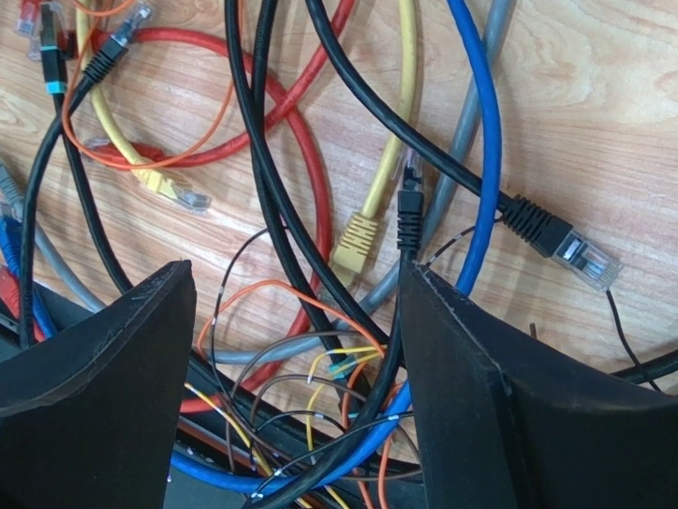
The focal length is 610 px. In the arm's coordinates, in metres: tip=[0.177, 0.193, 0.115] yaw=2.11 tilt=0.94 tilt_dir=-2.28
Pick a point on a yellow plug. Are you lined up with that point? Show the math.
Yellow plug: at (351, 253)
Going straight down, the gripper lands at: (400, 247)
Error right in the image ≈ -0.018 m
Error up in the image ≈ -0.002 m
Image right, in the arm's axes = (cos(yaw), sin(yaw)) = (cos(2.11), sin(2.11)) = (-0.513, 0.858)
Image up, in the arm's axes = (-sin(yaw), cos(yaw)) = (-0.858, -0.513)
Move = error right × image right + error up × image up = -0.018 × (-0.513, 0.858) + (-0.002) × (-0.858, -0.513) = (0.011, -0.014) m
Target = tip + move = (0.177, 0.193) + (0.011, -0.014) = (0.188, 0.179) m
Length of the move = √(0.011² + (-0.014)²) = 0.018 m
Lined up (within 0.02 m)? 0.018 < 0.02, so yes
